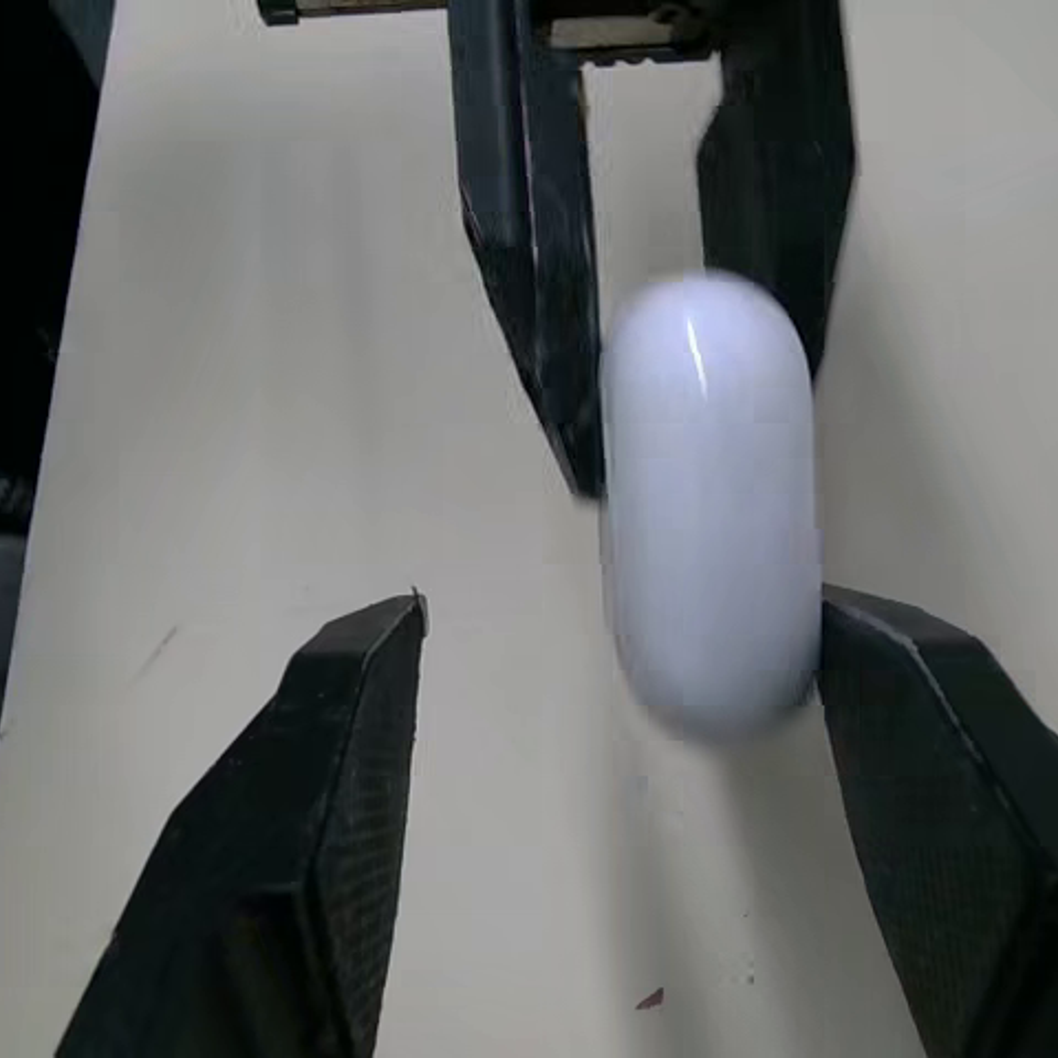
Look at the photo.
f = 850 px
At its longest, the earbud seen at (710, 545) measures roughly 1.9 inches.
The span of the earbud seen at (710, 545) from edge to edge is 0.9 inches.
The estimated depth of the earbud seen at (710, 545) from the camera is 3.4 inches.
